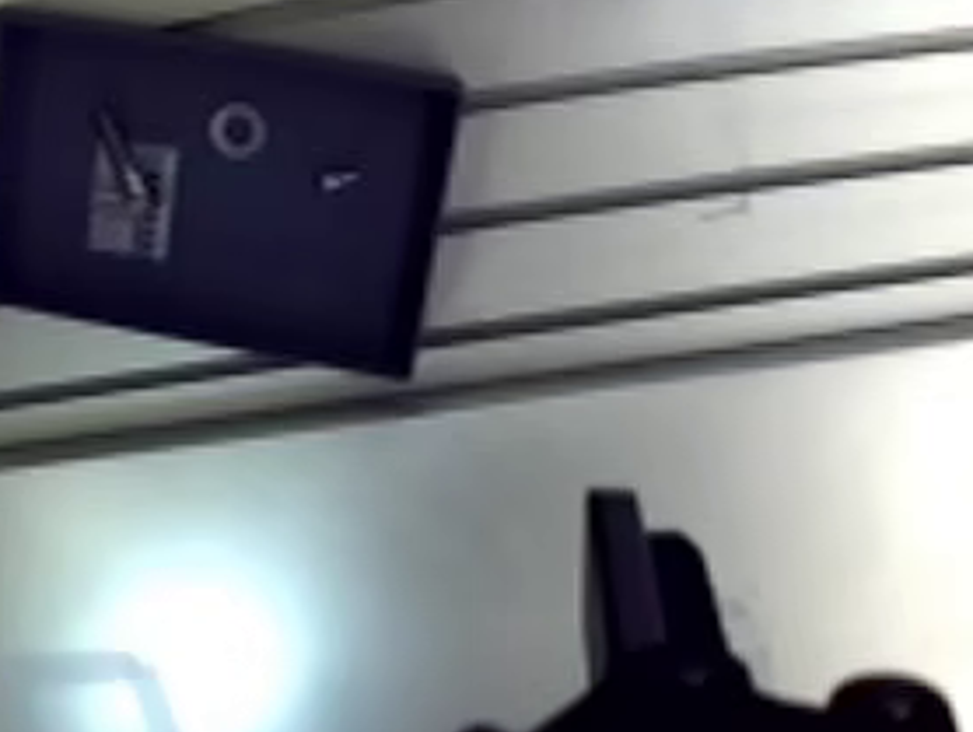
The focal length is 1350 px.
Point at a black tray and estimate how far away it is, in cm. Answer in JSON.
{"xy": [201, 176], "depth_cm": 55.9}
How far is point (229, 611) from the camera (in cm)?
62.8
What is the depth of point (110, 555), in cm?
62.1
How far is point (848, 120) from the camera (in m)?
0.546
